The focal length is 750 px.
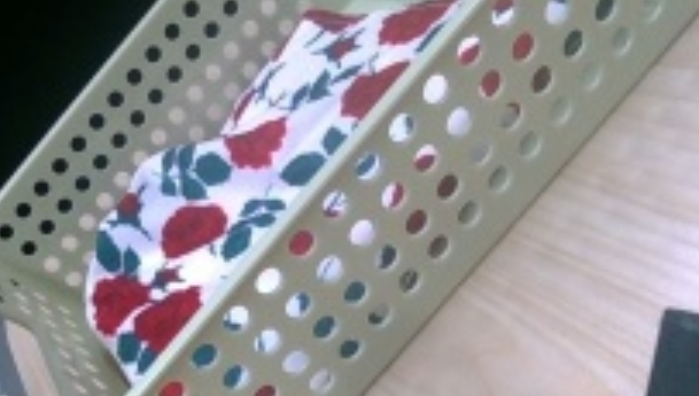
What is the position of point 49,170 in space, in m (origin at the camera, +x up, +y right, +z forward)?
(0.015, -0.154, 0.371)

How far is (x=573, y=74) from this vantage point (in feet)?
0.870

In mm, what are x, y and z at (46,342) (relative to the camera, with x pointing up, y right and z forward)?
(-66, -140, 325)

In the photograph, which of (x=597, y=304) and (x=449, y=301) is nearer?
(x=597, y=304)

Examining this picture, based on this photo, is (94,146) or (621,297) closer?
(621,297)

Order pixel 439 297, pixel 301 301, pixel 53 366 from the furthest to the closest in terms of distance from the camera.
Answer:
pixel 53 366 → pixel 439 297 → pixel 301 301

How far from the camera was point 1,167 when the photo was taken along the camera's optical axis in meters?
0.978

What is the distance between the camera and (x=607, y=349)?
23.4 centimetres

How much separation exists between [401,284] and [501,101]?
68 millimetres

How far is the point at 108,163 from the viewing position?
0.394 m

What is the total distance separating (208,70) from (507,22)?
0.201 m

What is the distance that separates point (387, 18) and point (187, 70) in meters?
0.107

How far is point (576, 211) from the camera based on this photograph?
0.270m

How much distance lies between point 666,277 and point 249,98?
22.2 centimetres

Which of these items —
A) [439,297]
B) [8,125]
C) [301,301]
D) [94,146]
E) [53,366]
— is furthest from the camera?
[8,125]

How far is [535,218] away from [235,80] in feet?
0.644

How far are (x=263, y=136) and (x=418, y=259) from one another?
11.1 cm

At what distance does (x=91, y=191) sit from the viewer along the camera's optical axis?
1.262ft

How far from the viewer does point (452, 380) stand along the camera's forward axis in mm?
254

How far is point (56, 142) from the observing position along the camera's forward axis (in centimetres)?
36.9

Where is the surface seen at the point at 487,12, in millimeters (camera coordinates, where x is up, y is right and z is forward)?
(53, 38, 232)

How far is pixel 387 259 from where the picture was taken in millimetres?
256
